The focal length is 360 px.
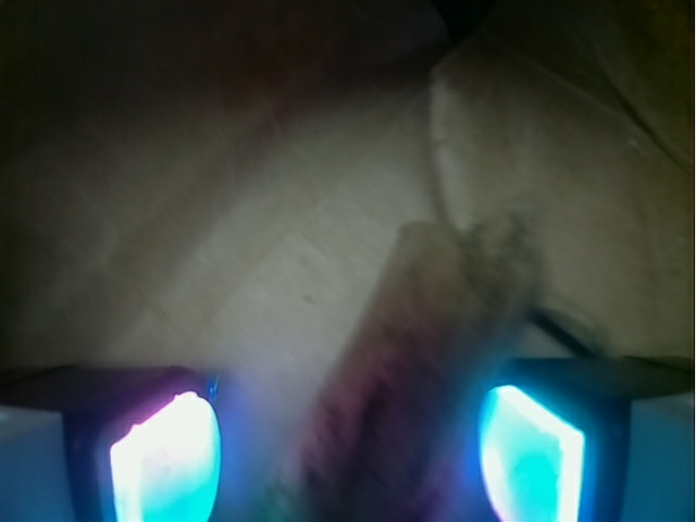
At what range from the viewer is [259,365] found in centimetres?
6.4

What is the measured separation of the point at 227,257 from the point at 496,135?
61mm

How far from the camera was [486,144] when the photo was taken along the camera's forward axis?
0.074 metres

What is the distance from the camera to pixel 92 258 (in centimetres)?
6.6

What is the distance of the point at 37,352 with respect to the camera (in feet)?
0.210

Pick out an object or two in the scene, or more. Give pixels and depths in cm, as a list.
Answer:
- wood chip [419, 369]: 6.4 cm

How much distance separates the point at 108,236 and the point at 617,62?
0.373ft

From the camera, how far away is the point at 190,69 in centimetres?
6.9

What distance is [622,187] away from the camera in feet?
0.236

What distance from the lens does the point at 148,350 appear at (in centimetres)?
6.4

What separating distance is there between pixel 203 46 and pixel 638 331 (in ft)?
0.335

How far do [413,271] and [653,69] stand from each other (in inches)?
2.86

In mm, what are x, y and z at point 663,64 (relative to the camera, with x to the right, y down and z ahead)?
(75, -46, 70)

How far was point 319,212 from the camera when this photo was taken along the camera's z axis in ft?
0.237

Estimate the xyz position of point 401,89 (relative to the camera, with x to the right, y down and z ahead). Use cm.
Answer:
(1.6, -3.9, 7.8)
